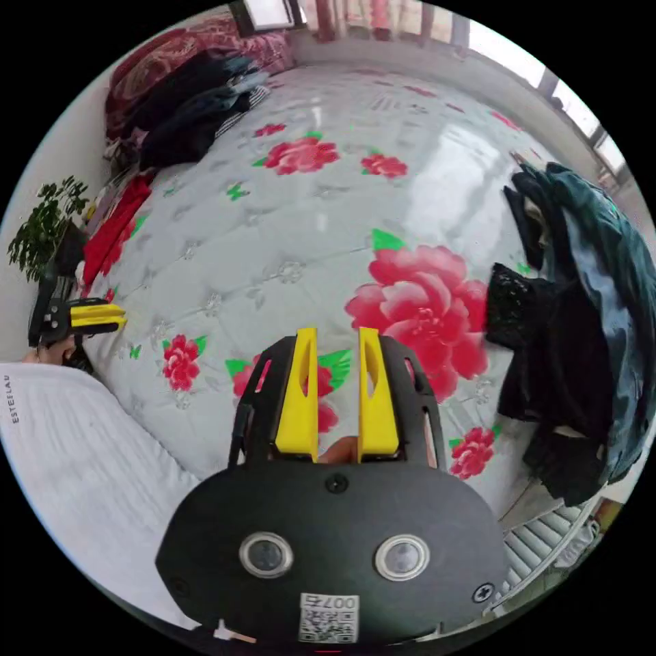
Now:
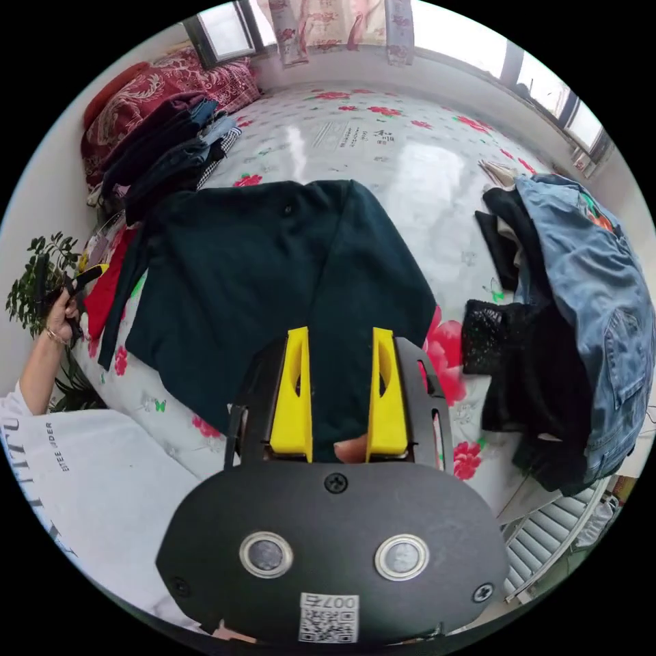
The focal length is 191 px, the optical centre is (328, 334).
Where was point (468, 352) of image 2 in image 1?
[492, 318]
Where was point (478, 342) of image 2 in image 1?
[503, 309]
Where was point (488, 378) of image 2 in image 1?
[510, 353]
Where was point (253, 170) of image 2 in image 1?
[278, 120]
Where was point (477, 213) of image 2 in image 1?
[505, 188]
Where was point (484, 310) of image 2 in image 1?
[510, 278]
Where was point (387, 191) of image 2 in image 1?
[414, 151]
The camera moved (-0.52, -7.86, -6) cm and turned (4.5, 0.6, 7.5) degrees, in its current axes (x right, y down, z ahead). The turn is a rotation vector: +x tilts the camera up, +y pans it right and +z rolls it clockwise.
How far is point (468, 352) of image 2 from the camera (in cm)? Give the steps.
In image 1: (492, 318)
Lens distortion: too large to triangulate
Depth ≈ 31.9 cm
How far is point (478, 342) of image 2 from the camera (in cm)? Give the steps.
In image 1: (503, 309)
Lens distortion: too large to triangulate
Depth ≈ 32.0 cm
